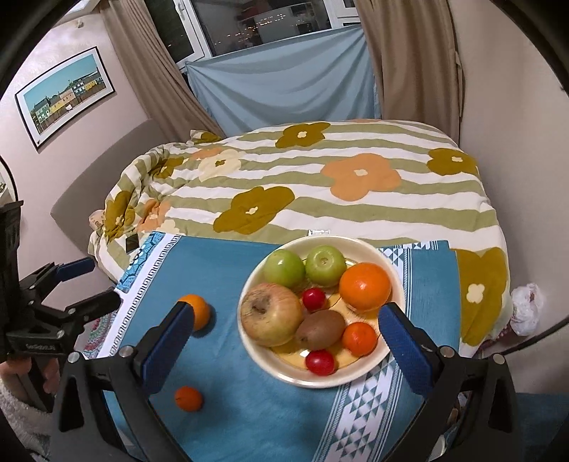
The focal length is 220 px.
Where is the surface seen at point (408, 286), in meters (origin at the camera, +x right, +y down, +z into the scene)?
(0.160, 0.057, 0.249)

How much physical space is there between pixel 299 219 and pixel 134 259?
18.99 inches

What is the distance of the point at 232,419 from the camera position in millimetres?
195

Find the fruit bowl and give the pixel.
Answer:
[353,317]

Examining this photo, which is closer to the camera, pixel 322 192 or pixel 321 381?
pixel 321 381

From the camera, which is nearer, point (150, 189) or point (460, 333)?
point (460, 333)

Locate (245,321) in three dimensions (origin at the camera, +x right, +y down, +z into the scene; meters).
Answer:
(-0.043, 0.084, 0.221)

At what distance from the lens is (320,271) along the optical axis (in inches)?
9.92

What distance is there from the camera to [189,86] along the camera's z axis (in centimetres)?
126.3

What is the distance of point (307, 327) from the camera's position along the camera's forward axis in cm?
19.8

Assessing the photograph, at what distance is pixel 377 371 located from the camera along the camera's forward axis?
0.650 ft

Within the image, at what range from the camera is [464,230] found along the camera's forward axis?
0.442m

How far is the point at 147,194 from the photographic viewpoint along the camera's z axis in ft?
3.292

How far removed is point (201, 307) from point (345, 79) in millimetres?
1449

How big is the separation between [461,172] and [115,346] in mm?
1097

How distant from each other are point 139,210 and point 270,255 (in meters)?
1.011

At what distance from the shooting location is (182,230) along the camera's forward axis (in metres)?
0.805

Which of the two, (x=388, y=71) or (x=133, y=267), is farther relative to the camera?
(x=388, y=71)
